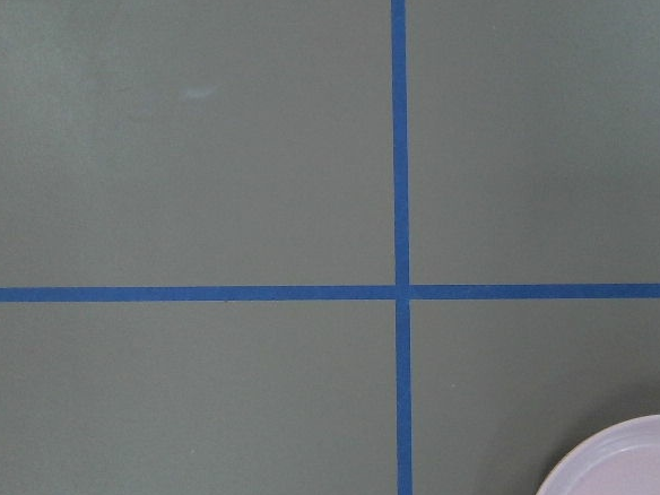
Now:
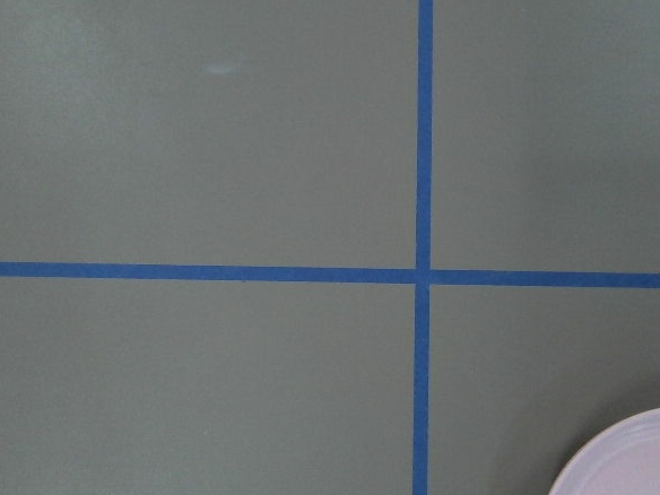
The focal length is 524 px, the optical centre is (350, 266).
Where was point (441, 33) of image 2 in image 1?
[414, 51]
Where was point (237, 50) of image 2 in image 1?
[215, 73]
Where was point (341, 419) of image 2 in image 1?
[326, 435]
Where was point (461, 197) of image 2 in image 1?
[438, 212]
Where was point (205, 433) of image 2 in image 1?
[191, 452]
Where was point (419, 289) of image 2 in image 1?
[400, 305]
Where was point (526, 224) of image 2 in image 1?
[503, 237]
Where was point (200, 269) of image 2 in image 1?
[183, 290]
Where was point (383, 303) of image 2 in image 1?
[364, 319]
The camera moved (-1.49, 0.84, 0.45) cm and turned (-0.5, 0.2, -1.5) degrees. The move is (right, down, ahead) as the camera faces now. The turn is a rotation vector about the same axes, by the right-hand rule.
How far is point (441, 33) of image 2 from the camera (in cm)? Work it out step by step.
In image 1: (414, 51)
Lens distortion: small
Corrected for the turn = (414, 51) rotated by (0.5, -0.2, 1.5) degrees = (418, 47)
Disparity in x = 418 − 441 = -23 px
Pixels from centre = 418 − 350 = 68 px
Depth = (focal length × move right − pixels from centre × move ahead) ÷ disparity = (524 × (-1.49) − 68 × 0.45) ÷ (-23) = (-780.76 − 30.6) ÷ (-23) = -811.36 ÷ (-23) = 35.3 cm
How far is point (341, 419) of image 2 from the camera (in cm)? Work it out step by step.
In image 1: (326, 435)
Lens distortion: small
Corrected for the turn = (326, 435) rotated by (0.5, -0.2, 1.5) degrees = (320, 429)
Disparity in x = 320 − 341 = -21 px
Pixels from centre = 320 − 350 = -30 px
Depth = (focal length × move right − pixels from centre × move ahead) ÷ disparity = (524 × (-1.49) − (-30) × 0.45) ÷ (-21) = (-780.76 − (-13.5)) ÷ (-21) = -767.26 ÷ (-21) = 36.5 cm
